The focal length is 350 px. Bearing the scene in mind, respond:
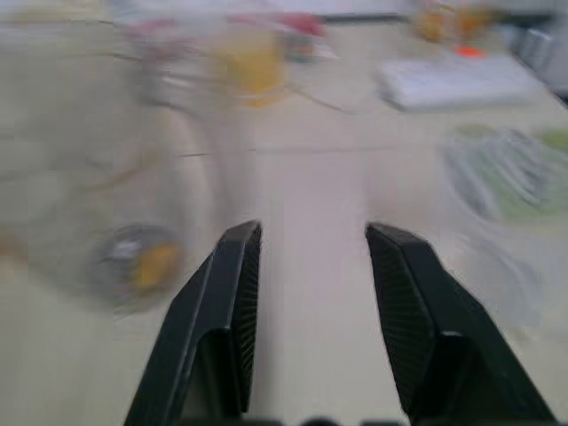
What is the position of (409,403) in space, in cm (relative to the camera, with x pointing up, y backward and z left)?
(-3.8, -6.8, -2.5)

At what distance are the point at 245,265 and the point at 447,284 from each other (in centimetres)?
3.9

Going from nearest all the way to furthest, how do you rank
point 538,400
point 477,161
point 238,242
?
point 538,400 < point 238,242 < point 477,161

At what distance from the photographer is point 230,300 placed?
6.3 centimetres

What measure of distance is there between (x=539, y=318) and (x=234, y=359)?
0.27 m

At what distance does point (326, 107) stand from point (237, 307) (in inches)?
16.81

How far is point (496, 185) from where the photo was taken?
0.32 meters

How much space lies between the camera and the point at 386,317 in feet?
0.27

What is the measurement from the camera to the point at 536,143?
34.1 cm

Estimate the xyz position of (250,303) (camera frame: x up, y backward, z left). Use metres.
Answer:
(-0.020, -0.074, 0.006)

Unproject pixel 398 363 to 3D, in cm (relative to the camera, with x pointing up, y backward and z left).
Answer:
(-3.2, -7.4, -2.5)

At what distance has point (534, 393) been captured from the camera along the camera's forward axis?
5.4 cm

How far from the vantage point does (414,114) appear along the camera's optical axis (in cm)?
42.9

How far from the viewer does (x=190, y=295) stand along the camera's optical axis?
0.07m

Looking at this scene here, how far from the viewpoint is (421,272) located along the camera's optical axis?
6.8 cm

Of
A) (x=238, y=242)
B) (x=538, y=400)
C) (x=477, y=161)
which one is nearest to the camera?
(x=538, y=400)

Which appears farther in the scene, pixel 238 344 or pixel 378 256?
pixel 378 256

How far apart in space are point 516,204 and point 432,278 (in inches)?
12.01

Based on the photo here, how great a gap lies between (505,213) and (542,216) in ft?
0.10

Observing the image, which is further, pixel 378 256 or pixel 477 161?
pixel 477 161

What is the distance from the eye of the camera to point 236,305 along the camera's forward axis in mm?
64

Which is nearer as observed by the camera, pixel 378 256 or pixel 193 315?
pixel 193 315
